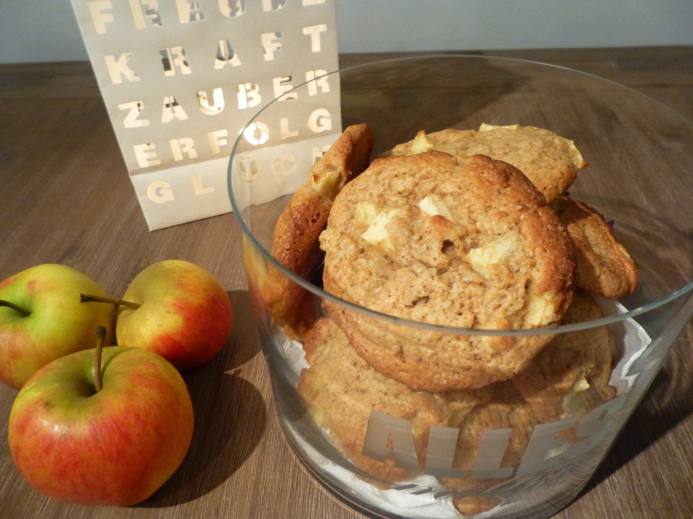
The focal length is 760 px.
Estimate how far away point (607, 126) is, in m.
0.362
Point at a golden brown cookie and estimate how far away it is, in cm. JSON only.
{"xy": [447, 267], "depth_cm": 25.1}
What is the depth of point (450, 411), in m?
0.245
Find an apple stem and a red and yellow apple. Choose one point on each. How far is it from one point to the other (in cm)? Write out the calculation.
Apple stem: pixel (98, 357), depth: about 28.1 cm
Red and yellow apple: pixel (101, 425), depth: about 26.2 cm
Offset in the image plane: about 2.2 cm
Depth offset = 28.1 - 26.2 = 1.9 cm
Straight-line distance = sqrt(offset in the image plane^2 + depth offset^2) = sqrt(2.2^2 + 1.9^2) = 2.9 cm
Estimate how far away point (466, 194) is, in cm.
26.6
